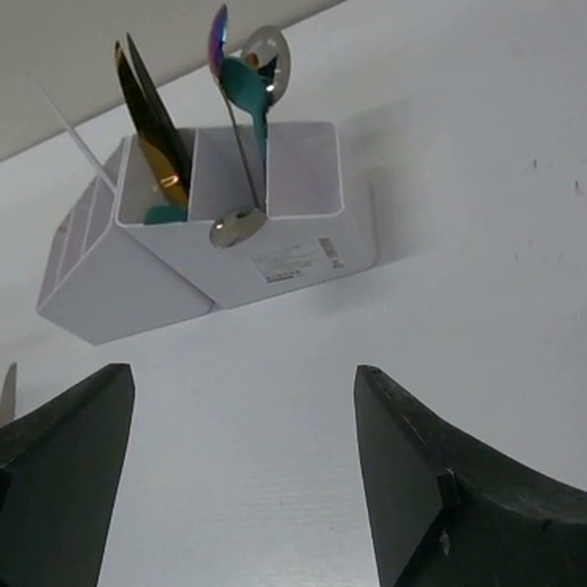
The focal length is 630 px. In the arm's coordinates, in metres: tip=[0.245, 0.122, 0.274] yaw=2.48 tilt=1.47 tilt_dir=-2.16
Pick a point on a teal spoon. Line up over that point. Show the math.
Teal spoon: pixel (241, 84)
Going straight down, the gripper lands at: (502, 563)
Offset right in the image ≈ -0.094 m
Offset up in the image ≈ 0.312 m
Image right, in the arm's axes = (cos(yaw), sin(yaw)) = (cos(2.48), sin(2.48)) = (-0.789, 0.614)
Image up, in the arm's axes = (-sin(yaw), cos(yaw)) = (-0.614, -0.789)
Move = offset right × image right + offset up × image up = -0.094 × (-0.789, 0.614) + 0.312 × (-0.614, -0.789) = (-0.117, -0.304) m
Goal = tip + move = (0.245, 0.122) + (-0.117, -0.304) = (0.128, -0.182) m
Length of the move = √((-0.117)² + (-0.304)²) = 0.326 m
Already lined up (within 0.02 m)? 0.326 ≥ 0.02, so no
